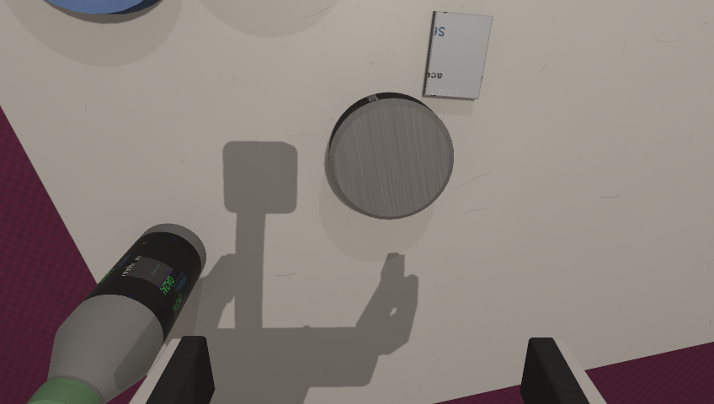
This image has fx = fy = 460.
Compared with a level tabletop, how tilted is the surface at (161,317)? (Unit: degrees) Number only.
90
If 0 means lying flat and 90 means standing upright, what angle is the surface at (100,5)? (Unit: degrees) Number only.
0
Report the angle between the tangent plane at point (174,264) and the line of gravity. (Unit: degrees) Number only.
0
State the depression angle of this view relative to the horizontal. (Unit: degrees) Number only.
68
